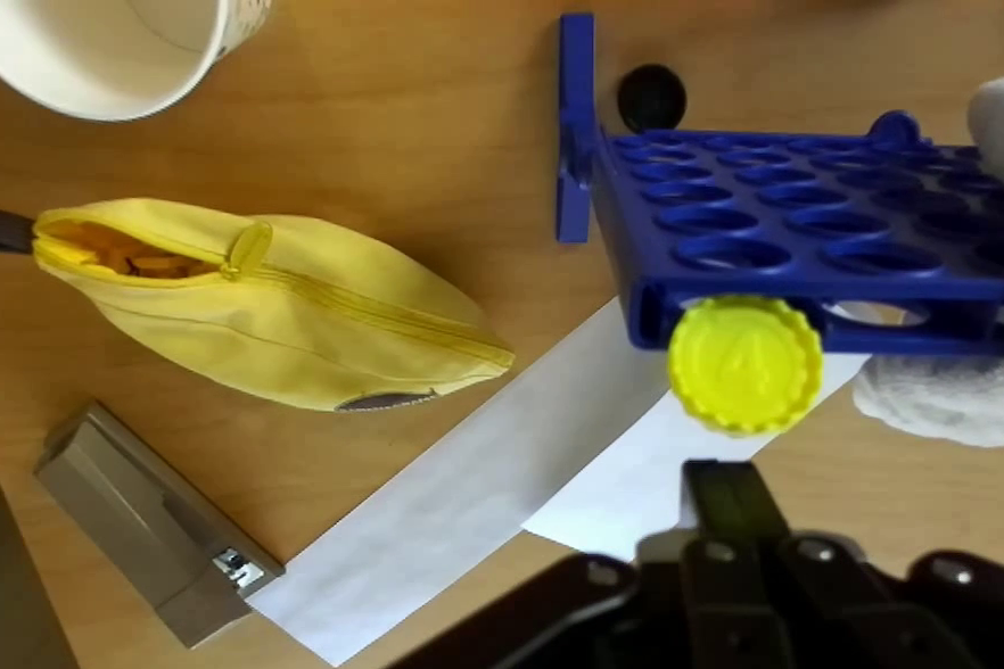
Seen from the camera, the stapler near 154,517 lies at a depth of 43.6 centimetres.
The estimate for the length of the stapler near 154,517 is 13.4 centimetres.
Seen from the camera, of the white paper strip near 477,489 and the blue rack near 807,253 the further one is the white paper strip.
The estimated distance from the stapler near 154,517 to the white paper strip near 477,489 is 16.9 centimetres.
